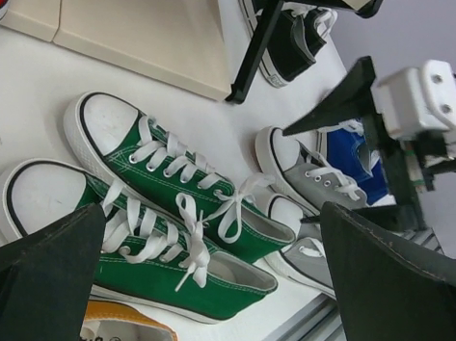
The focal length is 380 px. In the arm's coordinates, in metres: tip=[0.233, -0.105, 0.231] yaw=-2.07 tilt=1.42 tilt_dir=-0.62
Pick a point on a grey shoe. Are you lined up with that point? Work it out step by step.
Grey shoe: pixel (305, 177)
Spot straight below the gripper: (46, 293)
Error right in the picture ≈ 0.294 m
Error up in the picture ≈ 0.179 m
Picture right, in the arm's axes = (cos(yaw), sin(yaw)) = (cos(-2.07), sin(-2.07)) = (-0.479, -0.878)
Picture up, in the arm's axes = (-sin(yaw), cos(yaw)) = (0.878, -0.479)
Move = error right * picture right + error up * picture up = 0.294 * (-0.479, -0.878) + 0.179 * (0.878, -0.479) = (0.016, -0.344) m
New position = tip + move = (0.233, -0.105) + (0.016, -0.344) = (0.249, -0.449) m
Distance to move = sqrt(0.016^2 + (-0.344)^2) = 0.344 m
Lined up (within 0.02 m)? 0.344 >= 0.02, so no
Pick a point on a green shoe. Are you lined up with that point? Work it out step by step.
Green shoe: pixel (119, 144)
Spot straight below the gripper: (46, 293)
Error right in the picture ≈ 0.025 m
Error up in the picture ≈ 0.129 m
Picture right, in the arm's axes = (cos(yaw), sin(yaw)) = (cos(-2.07), sin(-2.07)) = (-0.479, -0.878)
Picture up, in the arm's axes = (-sin(yaw), cos(yaw)) = (0.878, -0.479)
Move = error right * picture right + error up * picture up = 0.025 * (-0.479, -0.878) + 0.129 * (0.878, -0.479) = (0.101, -0.084) m
New position = tip + move = (0.233, -0.105) + (0.101, -0.084) = (0.334, -0.189) m
Distance to move = sqrt(0.101^2 + (-0.084)^2) = 0.131 m
Lined up (within 0.02 m)? 0.131 >= 0.02, so no
